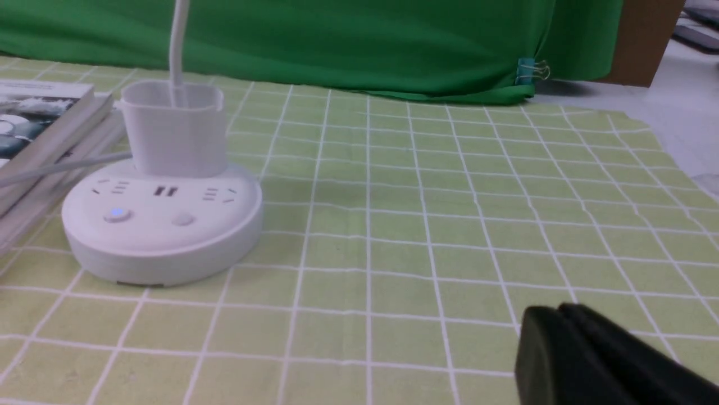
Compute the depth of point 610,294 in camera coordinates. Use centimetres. 37.7 centimetres
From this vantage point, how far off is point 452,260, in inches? 15.5 inches
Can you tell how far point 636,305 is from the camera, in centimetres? 37.0 centimetres
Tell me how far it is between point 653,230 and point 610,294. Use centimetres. 11.4 centimetres
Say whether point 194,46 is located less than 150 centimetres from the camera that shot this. Yes
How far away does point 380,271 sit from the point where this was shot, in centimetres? 37.3 centimetres
